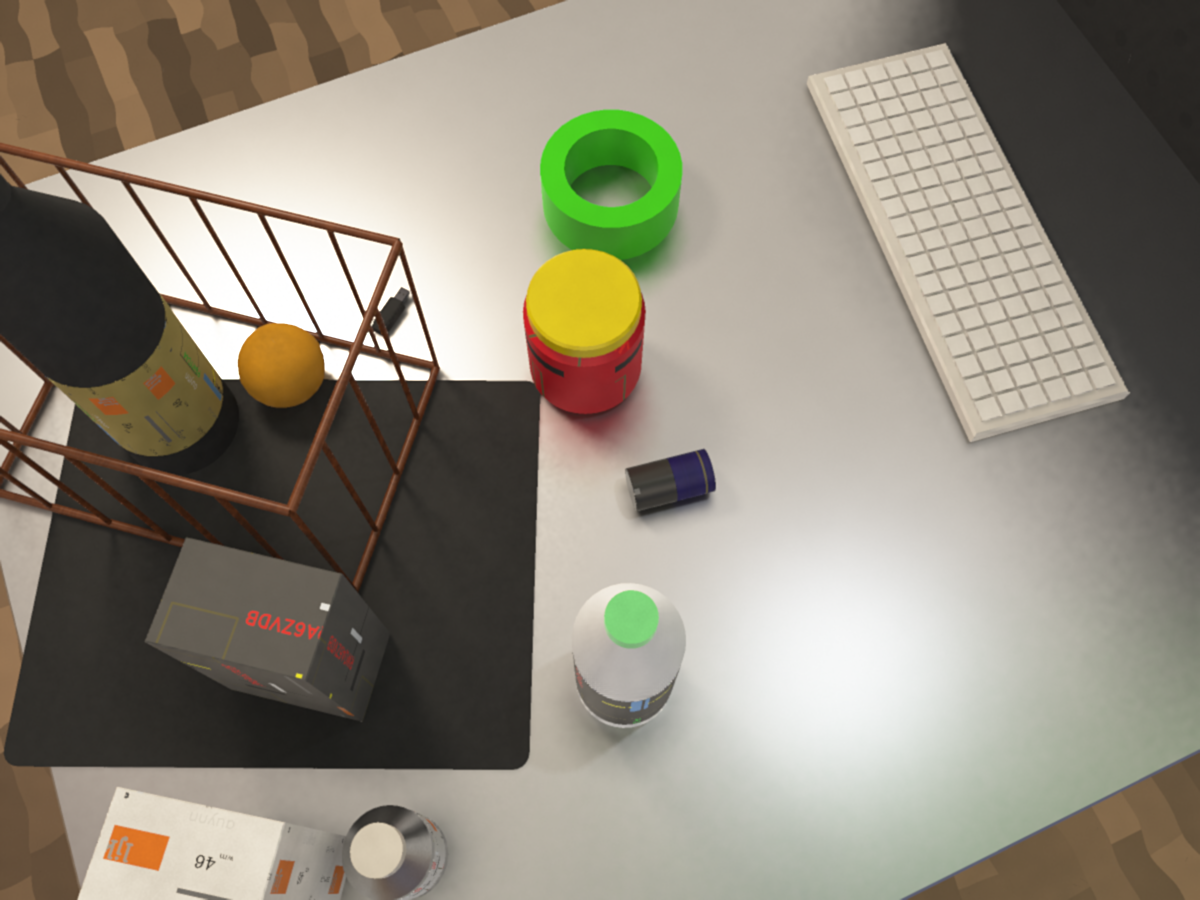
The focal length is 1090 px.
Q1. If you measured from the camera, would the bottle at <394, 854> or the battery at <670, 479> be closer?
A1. the bottle

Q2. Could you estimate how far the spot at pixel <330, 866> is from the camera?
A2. 67.6 cm

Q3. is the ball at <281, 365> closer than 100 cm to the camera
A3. yes

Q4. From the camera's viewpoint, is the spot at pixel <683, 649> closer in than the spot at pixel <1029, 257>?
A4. yes

